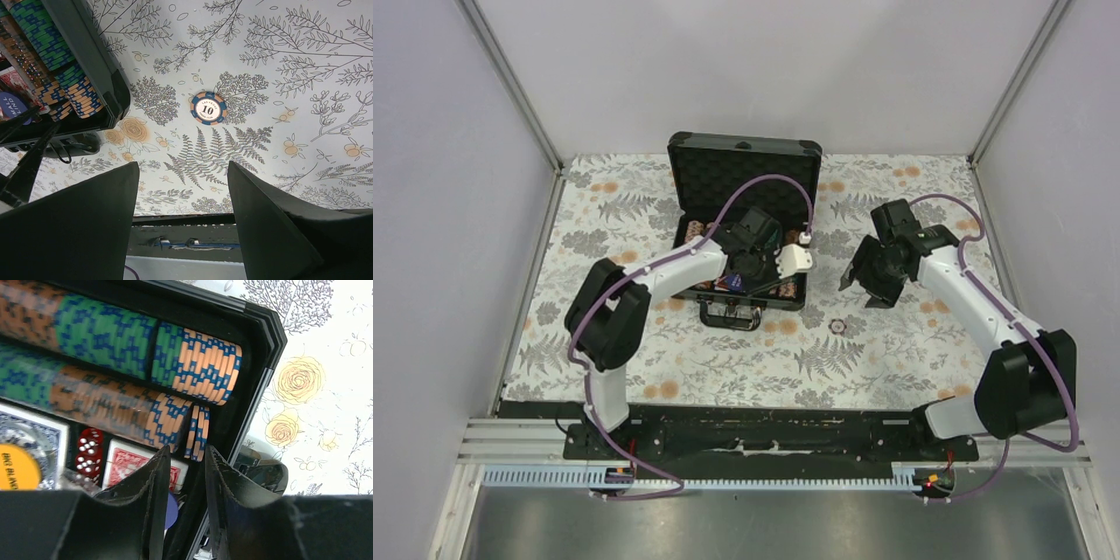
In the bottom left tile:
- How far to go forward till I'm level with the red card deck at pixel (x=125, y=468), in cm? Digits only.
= 1.0
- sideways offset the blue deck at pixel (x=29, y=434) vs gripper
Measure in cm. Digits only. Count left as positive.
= +12.7
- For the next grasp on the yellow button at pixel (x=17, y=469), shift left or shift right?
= left
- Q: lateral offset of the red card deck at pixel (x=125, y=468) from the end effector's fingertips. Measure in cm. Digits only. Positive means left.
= +5.0
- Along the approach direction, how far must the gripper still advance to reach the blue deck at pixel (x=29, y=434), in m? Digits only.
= 0.028
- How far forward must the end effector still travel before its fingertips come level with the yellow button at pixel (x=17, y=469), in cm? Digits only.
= 0.7
